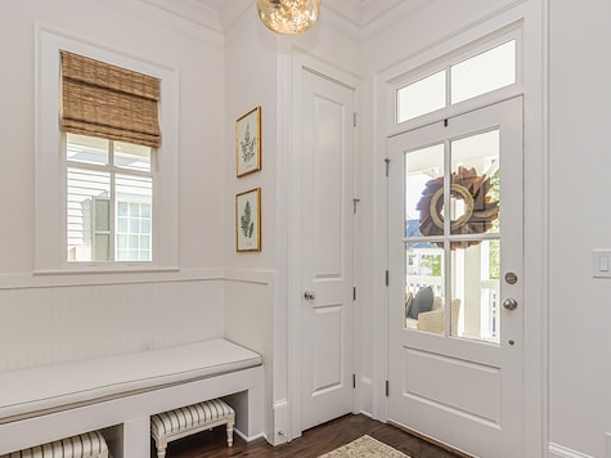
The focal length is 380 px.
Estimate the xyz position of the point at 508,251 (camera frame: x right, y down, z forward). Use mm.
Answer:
(1108, 125, 2026)

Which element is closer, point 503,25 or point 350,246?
point 503,25

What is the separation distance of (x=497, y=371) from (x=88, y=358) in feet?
8.22

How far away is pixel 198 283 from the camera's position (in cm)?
296

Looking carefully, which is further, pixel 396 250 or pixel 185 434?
pixel 396 250

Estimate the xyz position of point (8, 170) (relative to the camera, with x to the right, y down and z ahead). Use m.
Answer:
(-1.73, -0.34, 2.28)

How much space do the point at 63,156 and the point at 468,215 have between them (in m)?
2.55

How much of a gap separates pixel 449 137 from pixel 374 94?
0.76m

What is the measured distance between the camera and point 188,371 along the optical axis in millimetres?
2236

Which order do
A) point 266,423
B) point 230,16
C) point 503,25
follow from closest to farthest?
1. point 503,25
2. point 266,423
3. point 230,16

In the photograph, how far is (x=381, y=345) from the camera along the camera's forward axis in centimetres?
272

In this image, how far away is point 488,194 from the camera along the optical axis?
7.07 ft

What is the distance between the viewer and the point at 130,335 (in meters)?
2.63

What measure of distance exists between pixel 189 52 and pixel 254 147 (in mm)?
965

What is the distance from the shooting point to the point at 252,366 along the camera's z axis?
2481 millimetres

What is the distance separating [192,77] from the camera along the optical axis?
2987 mm

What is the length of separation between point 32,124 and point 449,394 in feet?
9.91

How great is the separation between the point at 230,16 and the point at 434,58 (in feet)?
5.12

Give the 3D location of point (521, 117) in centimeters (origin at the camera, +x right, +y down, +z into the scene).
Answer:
(115, -59, 201)

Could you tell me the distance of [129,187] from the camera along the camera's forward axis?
2.72 metres

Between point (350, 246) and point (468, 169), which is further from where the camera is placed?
point (350, 246)

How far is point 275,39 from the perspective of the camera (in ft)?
8.39

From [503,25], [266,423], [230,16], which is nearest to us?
[503,25]
